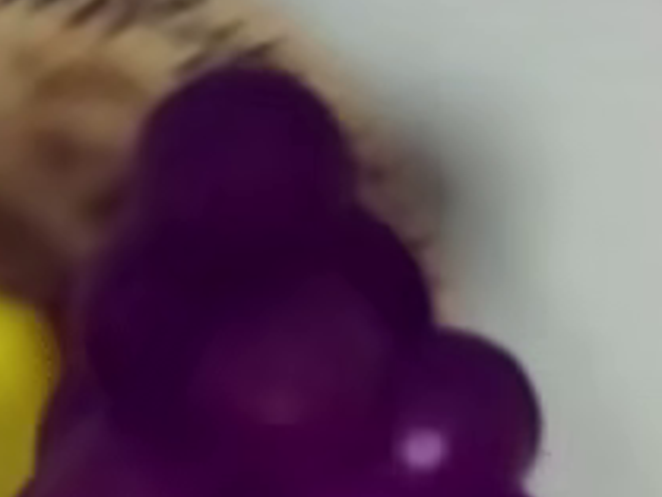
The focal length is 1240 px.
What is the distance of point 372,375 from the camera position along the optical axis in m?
0.10

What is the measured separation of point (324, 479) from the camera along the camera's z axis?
9.7 cm

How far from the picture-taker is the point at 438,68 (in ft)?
1.17

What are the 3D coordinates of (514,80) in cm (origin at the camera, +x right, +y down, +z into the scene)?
(5.4, -5.0, 35.8)

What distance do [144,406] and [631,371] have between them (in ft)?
0.88

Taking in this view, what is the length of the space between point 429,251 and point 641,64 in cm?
8.7

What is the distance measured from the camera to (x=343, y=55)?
0.36m

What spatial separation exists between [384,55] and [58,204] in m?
0.10

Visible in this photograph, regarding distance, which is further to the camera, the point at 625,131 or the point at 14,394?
the point at 625,131

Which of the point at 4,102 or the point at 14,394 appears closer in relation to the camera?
the point at 14,394

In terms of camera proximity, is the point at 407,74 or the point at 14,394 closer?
the point at 14,394

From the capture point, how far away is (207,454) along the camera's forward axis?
0.319 ft

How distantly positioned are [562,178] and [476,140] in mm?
27

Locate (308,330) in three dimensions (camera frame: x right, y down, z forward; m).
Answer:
(-0.002, 0.007, 0.098)

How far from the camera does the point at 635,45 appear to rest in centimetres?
36.0

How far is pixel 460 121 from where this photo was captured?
0.36 m

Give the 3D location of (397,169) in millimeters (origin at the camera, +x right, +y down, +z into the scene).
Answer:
(19, -23, 353)

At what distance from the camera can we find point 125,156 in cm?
35.2

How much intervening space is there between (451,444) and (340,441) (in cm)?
1.0

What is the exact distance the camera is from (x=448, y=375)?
0.10 metres

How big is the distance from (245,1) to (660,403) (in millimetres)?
167
